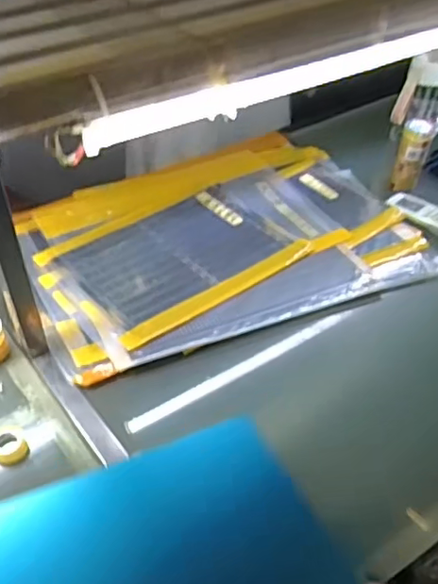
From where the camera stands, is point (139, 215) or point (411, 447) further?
point (139, 215)

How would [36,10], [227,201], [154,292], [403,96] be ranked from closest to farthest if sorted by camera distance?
[36,10]
[154,292]
[227,201]
[403,96]

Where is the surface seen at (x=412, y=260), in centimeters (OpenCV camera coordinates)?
(30.9, -3.5, 94.3)

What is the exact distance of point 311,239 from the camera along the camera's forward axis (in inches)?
37.09

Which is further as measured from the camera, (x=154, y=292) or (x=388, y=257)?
(x=388, y=257)

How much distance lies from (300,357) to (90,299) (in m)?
0.386

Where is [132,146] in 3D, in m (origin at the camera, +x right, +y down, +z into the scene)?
(-0.223, -0.337, 1.506)

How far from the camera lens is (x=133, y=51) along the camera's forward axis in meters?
0.669

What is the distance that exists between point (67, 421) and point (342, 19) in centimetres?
60.6

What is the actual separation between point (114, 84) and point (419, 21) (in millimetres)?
433

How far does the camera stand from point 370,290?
850 millimetres

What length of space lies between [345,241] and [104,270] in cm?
39.0

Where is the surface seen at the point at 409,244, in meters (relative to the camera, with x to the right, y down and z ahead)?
(0.304, -0.060, 0.950)

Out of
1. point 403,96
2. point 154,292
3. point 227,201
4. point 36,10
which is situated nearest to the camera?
point 36,10

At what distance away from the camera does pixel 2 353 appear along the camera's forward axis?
0.720m

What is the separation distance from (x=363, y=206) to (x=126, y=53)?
0.500 m

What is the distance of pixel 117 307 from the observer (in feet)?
2.621

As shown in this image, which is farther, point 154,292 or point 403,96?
point 403,96

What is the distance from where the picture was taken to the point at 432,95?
3.656ft

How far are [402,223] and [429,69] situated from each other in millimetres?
284

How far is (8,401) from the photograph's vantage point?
2.234ft

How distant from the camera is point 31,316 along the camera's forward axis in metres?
0.684

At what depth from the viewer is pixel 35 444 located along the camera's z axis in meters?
0.638
